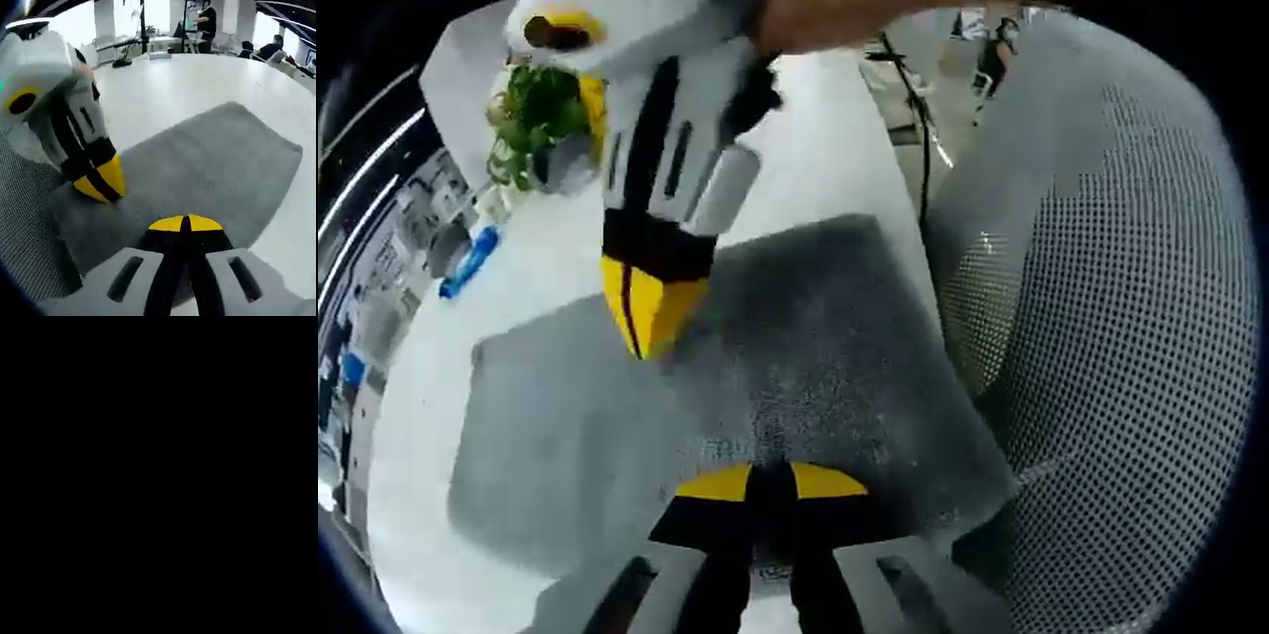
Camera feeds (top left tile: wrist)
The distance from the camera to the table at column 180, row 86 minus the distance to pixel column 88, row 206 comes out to 17.5 cm.
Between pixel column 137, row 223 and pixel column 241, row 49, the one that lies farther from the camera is pixel column 241, row 49.
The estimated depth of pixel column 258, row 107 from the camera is 25.2 cm.
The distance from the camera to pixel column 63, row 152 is 11.5 cm.
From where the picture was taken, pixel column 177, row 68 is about 42.8 cm away.
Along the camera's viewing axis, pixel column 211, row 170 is 16.5 cm out.
